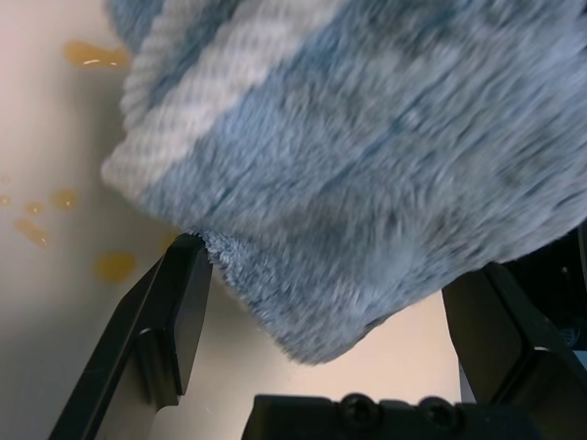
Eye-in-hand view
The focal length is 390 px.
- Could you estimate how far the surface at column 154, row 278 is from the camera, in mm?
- ~88 mm
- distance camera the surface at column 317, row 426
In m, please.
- ~0.056 m
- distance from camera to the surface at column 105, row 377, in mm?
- ~65 mm
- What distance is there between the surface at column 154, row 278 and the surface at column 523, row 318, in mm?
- ~83 mm
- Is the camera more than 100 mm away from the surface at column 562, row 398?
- no
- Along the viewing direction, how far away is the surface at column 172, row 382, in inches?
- ~3.4 in
